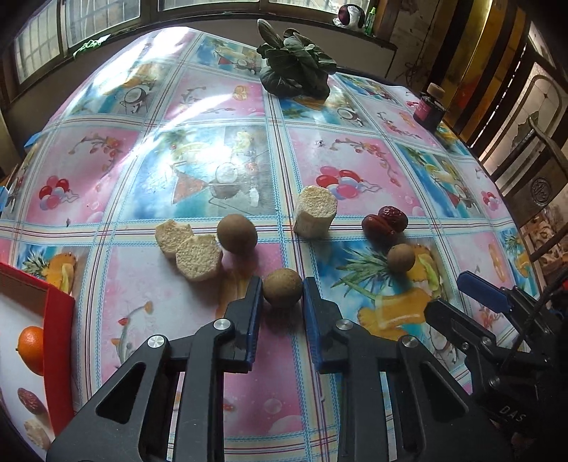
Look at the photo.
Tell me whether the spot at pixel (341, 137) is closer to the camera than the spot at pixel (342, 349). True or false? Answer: false
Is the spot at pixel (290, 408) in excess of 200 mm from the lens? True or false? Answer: false
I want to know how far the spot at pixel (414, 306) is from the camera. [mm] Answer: about 136 mm
